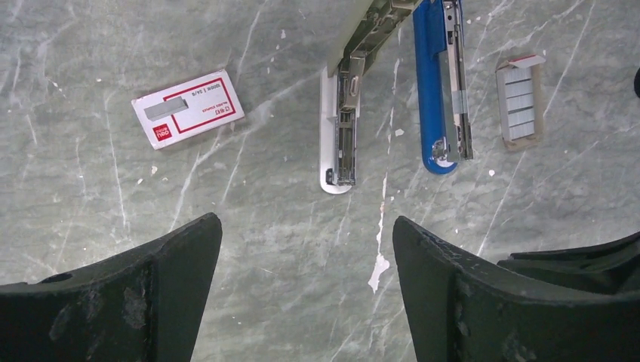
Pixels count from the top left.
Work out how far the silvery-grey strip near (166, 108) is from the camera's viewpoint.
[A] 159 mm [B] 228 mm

B

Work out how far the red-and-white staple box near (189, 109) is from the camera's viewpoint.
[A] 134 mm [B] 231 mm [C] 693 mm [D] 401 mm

B

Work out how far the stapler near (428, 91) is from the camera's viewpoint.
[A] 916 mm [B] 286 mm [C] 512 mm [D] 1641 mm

B

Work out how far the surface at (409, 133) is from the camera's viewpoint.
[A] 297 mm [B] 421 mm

A

